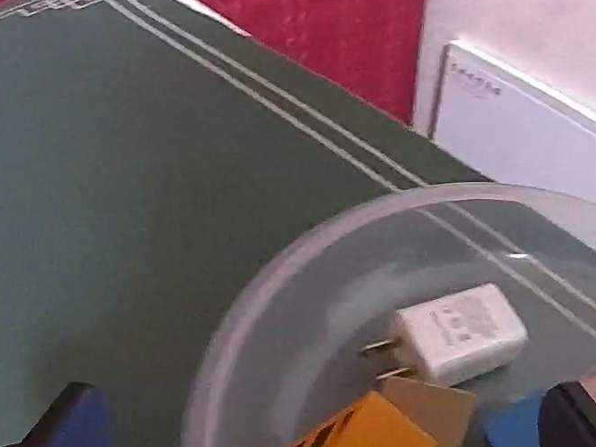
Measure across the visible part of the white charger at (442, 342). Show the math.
Actual size ≈ 4.9 cm
Edge pixels: (394, 357), (519, 319)
Apparent size = √((519 - 394)² + (357 - 319)²) = 131 px
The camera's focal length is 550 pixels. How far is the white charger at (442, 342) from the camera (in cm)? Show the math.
Distance = focal length · actual size / apparent size = 550 · 4.9 / 131 = 20.6 cm
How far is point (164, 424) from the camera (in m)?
0.186
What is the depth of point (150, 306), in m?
0.223
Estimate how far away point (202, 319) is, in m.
0.220
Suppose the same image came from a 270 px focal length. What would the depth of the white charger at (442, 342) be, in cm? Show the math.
Distance = focal length · actual size / apparent size = 270 · 4.9 / 131 = 10.1 cm
